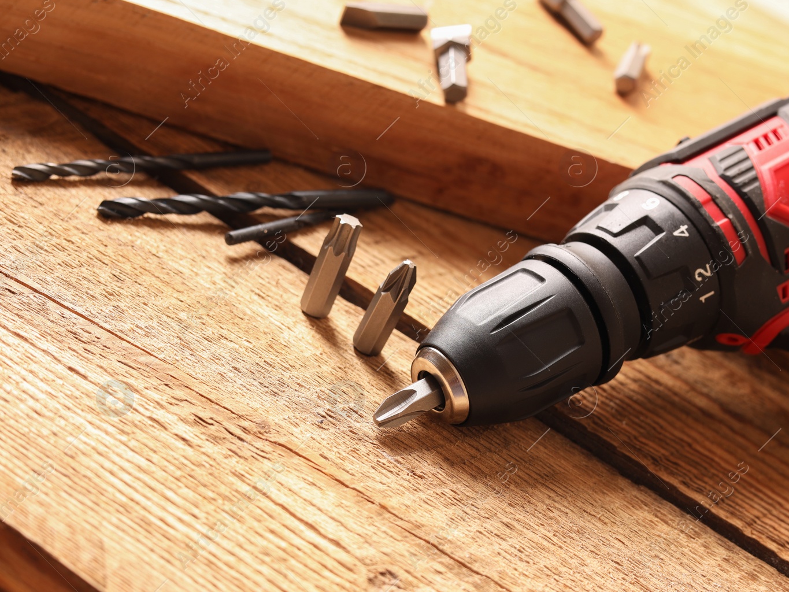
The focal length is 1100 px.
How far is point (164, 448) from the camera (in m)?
0.248
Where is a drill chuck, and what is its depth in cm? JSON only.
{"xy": [532, 337], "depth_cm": 25.7}
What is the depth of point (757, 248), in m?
0.284
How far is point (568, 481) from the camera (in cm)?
27.2
